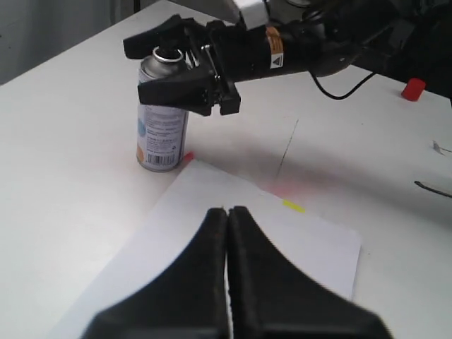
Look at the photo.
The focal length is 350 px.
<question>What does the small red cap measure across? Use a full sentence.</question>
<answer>The span of the small red cap from edge to edge is 3.5 centimeters.</answer>
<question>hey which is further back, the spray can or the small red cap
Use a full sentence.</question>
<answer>Of the two, the spray can and the small red cap, the farther is the small red cap.</answer>
